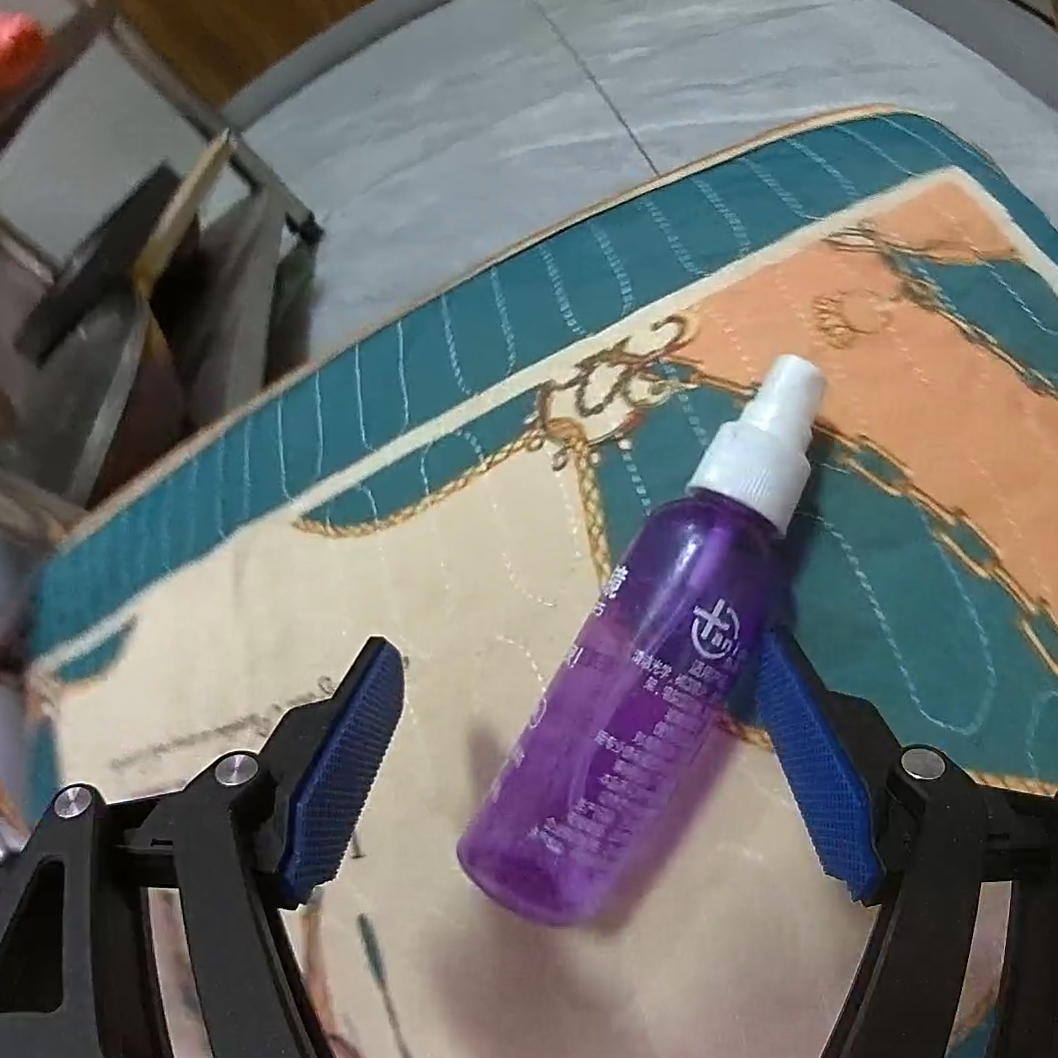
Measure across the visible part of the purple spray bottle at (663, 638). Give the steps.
Physical size ≈ 2.9 cm
Edge pixels: (599, 601), (733, 678)
Size in pixels = sqrt((733 - 599)^2 + (678 - 601)^2) = 155 px
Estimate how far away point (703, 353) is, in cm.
15.8
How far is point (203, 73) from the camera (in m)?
1.000
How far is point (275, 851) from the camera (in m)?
0.061
